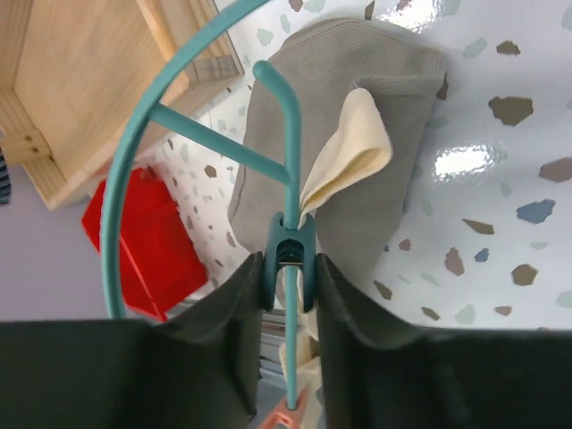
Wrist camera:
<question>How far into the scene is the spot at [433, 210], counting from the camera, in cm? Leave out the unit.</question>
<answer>22.5</answer>
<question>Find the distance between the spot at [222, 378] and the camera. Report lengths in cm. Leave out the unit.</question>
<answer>5.6</answer>
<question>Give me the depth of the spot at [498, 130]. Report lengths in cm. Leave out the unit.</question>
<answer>18.2</answer>
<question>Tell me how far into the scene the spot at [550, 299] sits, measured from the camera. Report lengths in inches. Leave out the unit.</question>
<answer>8.0</answer>
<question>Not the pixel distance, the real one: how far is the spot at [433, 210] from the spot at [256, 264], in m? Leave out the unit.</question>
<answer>0.144</answer>
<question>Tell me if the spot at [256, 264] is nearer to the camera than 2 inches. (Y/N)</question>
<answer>N.</answer>
